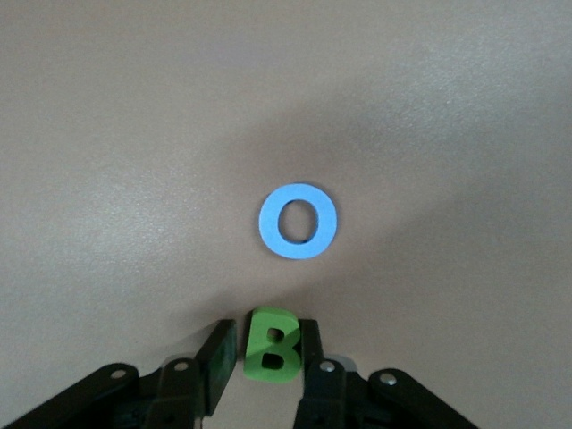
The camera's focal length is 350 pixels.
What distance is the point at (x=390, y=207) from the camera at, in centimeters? 15.4 centimeters from the camera.
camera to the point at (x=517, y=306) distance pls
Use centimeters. Around 15.9 centimeters.
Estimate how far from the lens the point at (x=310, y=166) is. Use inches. Depth: 6.0 inches.
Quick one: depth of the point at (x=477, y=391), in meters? That's 0.163 meters.
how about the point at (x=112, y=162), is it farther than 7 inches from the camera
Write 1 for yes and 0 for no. 0
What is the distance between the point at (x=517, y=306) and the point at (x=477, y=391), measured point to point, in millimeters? I get 45 millimeters.
